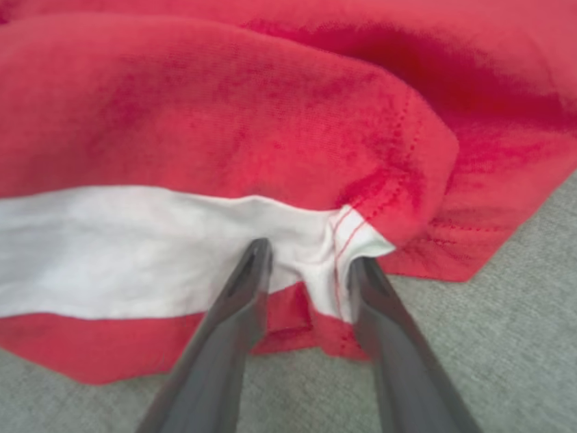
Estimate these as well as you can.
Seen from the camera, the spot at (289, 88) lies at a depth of 8.8 cm.
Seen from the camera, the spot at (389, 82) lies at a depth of 9.1 cm.
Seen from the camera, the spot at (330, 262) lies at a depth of 10.2 cm.
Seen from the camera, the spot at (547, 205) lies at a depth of 11.2 cm.
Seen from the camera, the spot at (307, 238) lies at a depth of 10.5 cm.
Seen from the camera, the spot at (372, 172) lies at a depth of 9.9 cm.
